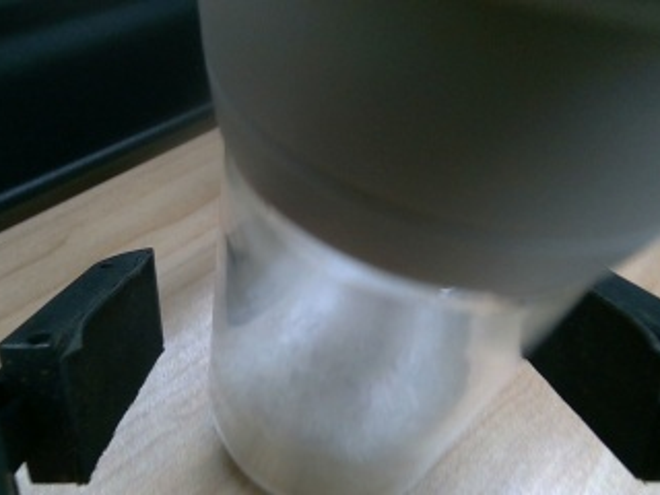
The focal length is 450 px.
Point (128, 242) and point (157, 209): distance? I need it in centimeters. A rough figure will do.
Around 2 centimetres.
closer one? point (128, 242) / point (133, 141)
That's point (128, 242).
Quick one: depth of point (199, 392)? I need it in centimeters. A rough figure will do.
Depth: 13 centimetres.
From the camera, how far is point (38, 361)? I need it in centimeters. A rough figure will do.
I'd say 6 centimetres.
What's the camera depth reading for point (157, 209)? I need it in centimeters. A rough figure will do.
Estimated at 16 centimetres.
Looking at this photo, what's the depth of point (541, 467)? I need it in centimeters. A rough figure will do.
Somewhere near 14 centimetres.
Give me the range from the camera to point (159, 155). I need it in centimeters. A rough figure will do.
That's 18 centimetres.
